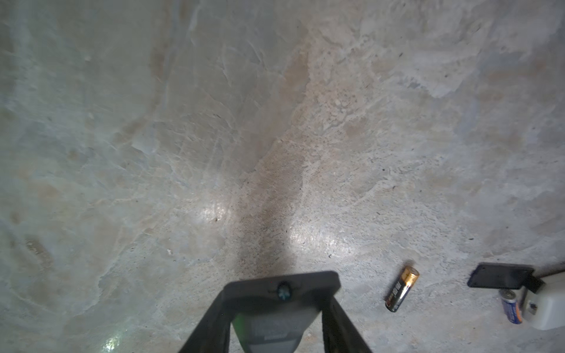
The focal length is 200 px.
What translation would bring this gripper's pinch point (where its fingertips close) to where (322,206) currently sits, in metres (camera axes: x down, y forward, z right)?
(-0.038, 0.051, 0.037)

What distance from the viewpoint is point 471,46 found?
110 millimetres

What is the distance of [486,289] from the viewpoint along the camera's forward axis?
0.600 ft

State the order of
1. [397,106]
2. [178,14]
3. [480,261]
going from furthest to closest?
1. [480,261]
2. [397,106]
3. [178,14]

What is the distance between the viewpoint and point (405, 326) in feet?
0.664

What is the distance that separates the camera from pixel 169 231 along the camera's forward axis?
0.484ft

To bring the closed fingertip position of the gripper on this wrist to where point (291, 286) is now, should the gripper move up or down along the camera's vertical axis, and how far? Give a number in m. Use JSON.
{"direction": "up", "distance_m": 0.017}

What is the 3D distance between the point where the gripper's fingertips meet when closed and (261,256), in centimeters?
6.7

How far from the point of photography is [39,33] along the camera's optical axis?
0.327ft

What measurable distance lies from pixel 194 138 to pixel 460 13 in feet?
0.523

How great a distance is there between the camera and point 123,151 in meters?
0.124

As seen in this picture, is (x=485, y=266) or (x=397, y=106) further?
(x=485, y=266)

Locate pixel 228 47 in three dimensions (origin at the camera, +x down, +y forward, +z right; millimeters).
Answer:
(-70, 106, -24)

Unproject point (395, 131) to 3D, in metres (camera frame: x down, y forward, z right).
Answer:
(-0.034, 0.127, 0.079)

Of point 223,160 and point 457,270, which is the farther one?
point 457,270

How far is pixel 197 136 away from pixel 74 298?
0.176 meters

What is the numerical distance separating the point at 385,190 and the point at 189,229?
0.478 ft

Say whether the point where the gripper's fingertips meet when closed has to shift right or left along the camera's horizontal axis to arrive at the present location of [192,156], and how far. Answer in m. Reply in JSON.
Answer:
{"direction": "left", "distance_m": 0.051}

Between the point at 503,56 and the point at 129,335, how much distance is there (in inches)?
13.60

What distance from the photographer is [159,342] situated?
0.195m

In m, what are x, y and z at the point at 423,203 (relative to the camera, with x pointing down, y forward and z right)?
(0.011, 0.148, 0.113)

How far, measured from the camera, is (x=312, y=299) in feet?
0.254

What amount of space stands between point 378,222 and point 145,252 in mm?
183

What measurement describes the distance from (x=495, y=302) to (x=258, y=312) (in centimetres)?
26.1

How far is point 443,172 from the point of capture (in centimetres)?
13.9

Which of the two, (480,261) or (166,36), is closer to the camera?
(166,36)

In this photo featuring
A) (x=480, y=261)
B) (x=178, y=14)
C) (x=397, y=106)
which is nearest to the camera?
(x=178, y=14)
